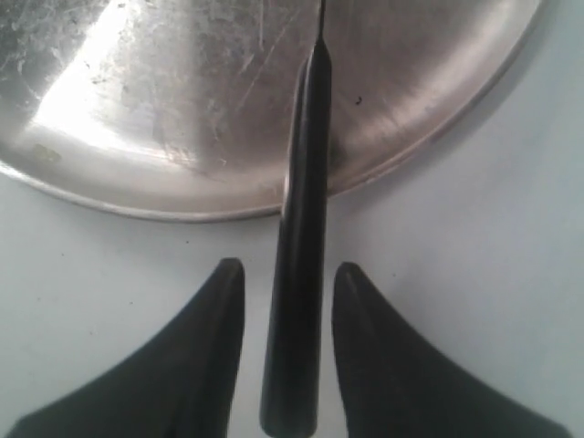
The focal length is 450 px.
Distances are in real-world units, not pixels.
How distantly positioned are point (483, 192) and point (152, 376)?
135mm

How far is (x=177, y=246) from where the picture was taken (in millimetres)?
168

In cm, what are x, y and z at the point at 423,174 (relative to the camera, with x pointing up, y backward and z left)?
(0.9, -16.5, -4.9)

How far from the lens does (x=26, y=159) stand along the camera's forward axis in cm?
16.9

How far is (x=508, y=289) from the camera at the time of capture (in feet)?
0.533

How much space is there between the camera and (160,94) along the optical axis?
168mm

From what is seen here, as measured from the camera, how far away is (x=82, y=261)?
170 mm

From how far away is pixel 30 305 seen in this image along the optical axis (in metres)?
0.171

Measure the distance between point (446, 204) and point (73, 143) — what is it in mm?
140

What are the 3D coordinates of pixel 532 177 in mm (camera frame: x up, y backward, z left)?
(8, -164, -87)

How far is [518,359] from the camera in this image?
0.161 meters

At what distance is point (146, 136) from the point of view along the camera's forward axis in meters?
0.168

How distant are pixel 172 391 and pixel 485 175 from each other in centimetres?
13.7

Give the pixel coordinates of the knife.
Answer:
[297,301]
